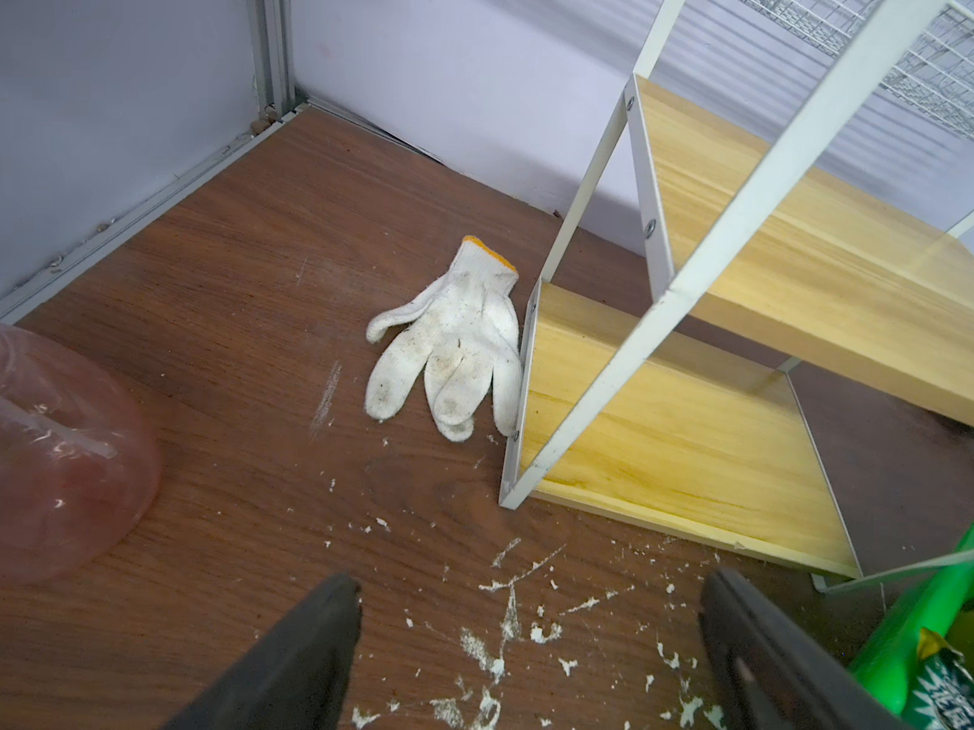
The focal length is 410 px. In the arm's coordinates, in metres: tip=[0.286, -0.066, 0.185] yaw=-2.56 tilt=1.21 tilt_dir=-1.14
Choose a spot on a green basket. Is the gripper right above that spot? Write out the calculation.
Green basket: pixel (882, 667)
Spot straight below the gripper: (407, 674)
Offset right in the image ≈ 0.236 m
Offset up in the image ≈ 0.002 m
Image right, in the arm's axes = (cos(yaw), sin(yaw)) = (cos(-2.56), sin(-2.56)) = (-0.836, -0.549)
Image up, in the arm's axes = (-sin(yaw), cos(yaw)) = (0.549, -0.836)
Move = offset right × image right + offset up × image up = 0.236 × (-0.836, -0.549) + 0.002 × (0.549, -0.836) = (-0.196, -0.131) m
Goal = tip + move = (0.286, -0.066) + (-0.196, -0.131) = (0.090, -0.197) m
Length of the move = √((-0.196)² + (-0.131)²) = 0.236 m
Lined up (within 0.02 m)? 0.236 ≥ 0.02, so no
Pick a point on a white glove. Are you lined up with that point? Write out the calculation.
White glove: pixel (460, 338)
Spot straight below the gripper: (407, 674)
Offset right in the image ≈ 0.001 m
Offset up in the image ≈ 0.209 m
Image right, in the arm's axes = (cos(yaw), sin(yaw)) = (cos(-2.56), sin(-2.56)) = (-0.836, -0.549)
Image up, in the arm's axes = (-sin(yaw), cos(yaw)) = (0.549, -0.836)
Move = offset right × image right + offset up × image up = 0.001 × (-0.836, -0.549) + 0.209 × (0.549, -0.836) = (0.114, -0.175) m
Goal = tip + move = (0.286, -0.066) + (0.114, -0.175) = (0.400, -0.241) m
Length of the move = √(0.114² + (-0.175)²) = 0.209 m
Lined up (within 0.02 m)? 0.209 ≥ 0.02, so no
